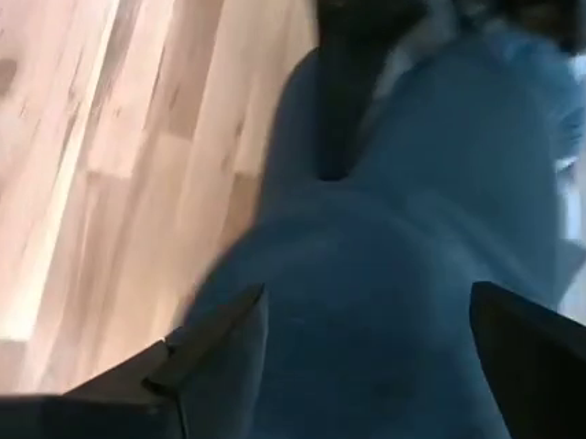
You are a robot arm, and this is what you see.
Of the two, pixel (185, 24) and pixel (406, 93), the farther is pixel (185, 24).
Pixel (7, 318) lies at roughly 36 cm from the camera.
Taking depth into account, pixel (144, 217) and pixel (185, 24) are 19 cm apart.
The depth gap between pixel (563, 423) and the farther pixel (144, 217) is 34 cm.
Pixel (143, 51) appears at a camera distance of 42 cm.
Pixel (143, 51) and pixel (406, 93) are 32 cm apart.
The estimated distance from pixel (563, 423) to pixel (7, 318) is 40 cm.
